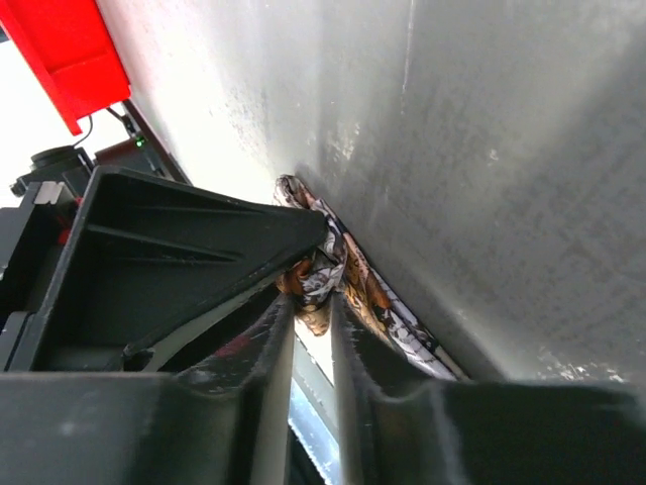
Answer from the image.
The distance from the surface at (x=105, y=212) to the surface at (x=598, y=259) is 136 millimeters.
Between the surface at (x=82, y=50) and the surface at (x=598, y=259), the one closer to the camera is the surface at (x=598, y=259).
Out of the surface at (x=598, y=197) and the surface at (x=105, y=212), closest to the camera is the surface at (x=598, y=197).
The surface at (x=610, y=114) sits 56 millimeters from the camera.
